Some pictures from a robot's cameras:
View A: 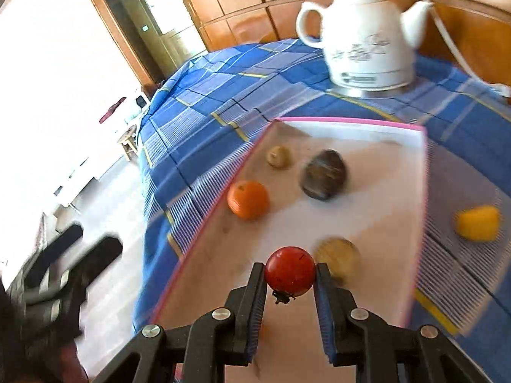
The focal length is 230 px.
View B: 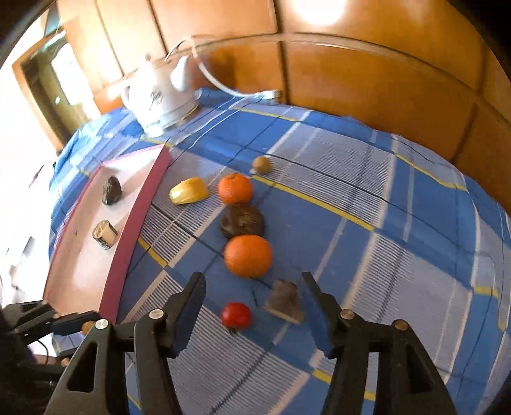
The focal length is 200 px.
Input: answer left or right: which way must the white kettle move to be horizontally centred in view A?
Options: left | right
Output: left
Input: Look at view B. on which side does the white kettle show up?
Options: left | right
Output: left
